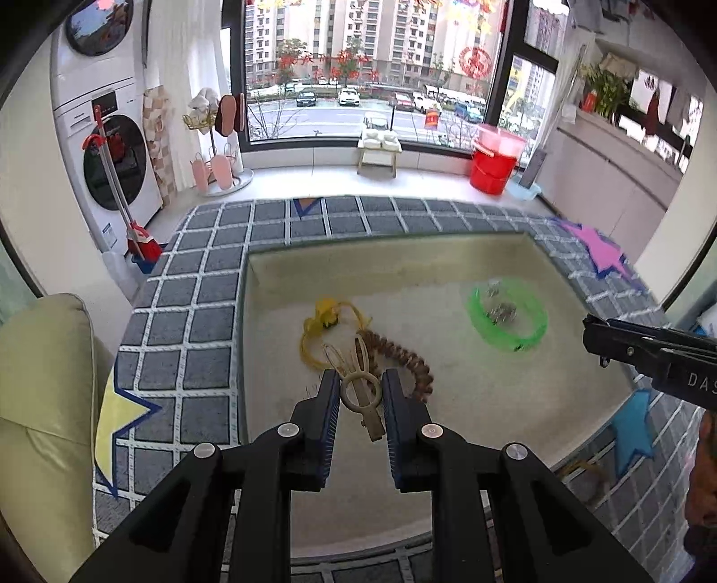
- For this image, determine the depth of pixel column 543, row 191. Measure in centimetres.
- The camera is 165.5 centimetres from pixel column 543, row 191.
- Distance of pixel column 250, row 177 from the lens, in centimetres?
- Pixel column 250, row 177 sits about 152.7 centimetres away.
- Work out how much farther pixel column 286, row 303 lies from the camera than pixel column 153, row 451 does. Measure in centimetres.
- Something like 8.6 centimetres.
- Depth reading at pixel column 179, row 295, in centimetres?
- Approximately 21.1 centimetres.
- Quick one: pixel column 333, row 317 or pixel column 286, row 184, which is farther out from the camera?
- My answer is pixel column 286, row 184.
